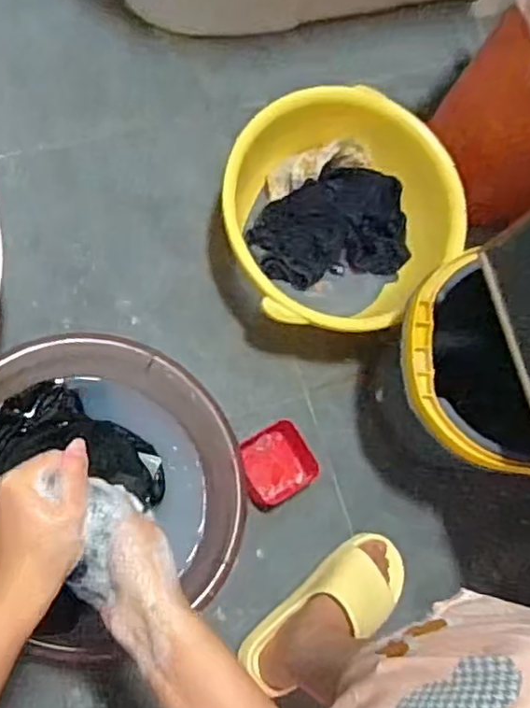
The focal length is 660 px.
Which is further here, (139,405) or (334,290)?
(334,290)

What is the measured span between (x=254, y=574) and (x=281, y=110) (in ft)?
1.792

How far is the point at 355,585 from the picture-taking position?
0.767 m

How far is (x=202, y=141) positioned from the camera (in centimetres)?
91.1

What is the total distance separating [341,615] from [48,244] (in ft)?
1.870

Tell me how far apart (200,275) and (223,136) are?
17.7 cm

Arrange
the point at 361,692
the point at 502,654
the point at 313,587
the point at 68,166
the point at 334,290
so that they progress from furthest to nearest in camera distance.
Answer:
the point at 334,290 → the point at 68,166 → the point at 313,587 → the point at 361,692 → the point at 502,654

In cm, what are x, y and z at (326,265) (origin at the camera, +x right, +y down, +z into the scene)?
(7.1, -10.2, 93.0)

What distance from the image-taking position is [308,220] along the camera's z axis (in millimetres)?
918

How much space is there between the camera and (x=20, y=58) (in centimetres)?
88.1

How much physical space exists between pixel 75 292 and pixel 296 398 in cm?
31.2

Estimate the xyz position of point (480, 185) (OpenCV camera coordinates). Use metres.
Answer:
(0.242, -0.183, 0.910)

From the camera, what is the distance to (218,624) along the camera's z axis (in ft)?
2.504

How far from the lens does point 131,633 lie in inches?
15.54

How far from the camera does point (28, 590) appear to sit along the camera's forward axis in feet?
1.260

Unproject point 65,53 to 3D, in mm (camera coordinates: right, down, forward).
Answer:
(-259, -368, 896)

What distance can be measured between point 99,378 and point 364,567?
38.2 cm

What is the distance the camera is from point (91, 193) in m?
0.865

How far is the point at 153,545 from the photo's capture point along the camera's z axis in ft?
1.382

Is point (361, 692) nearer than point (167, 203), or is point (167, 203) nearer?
point (361, 692)

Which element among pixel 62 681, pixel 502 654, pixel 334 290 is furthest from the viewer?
pixel 334 290

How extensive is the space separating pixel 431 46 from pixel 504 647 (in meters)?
0.808

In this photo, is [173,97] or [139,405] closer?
[139,405]
